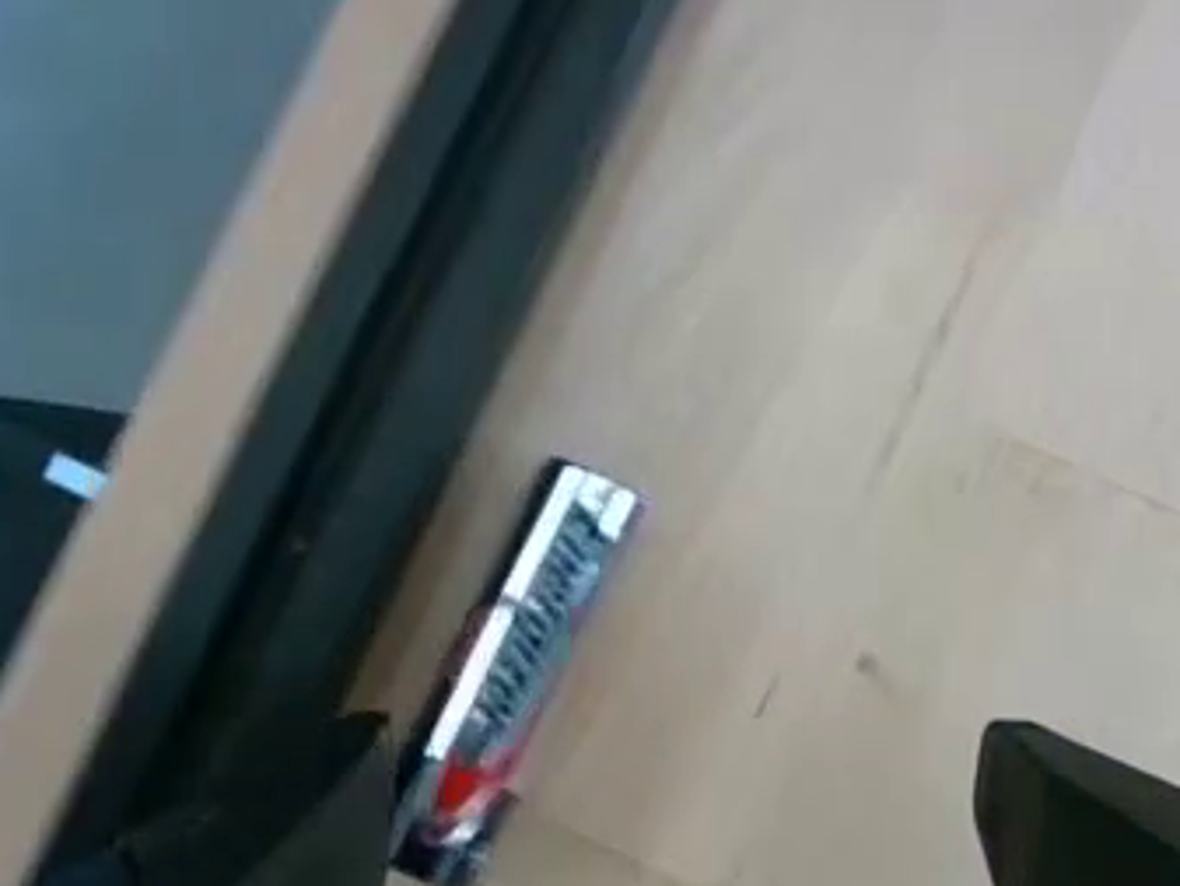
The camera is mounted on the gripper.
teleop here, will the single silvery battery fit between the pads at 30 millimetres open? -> Yes
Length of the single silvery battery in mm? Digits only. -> 49
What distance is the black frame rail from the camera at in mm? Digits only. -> 122
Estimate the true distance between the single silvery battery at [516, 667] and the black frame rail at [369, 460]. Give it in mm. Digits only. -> 28
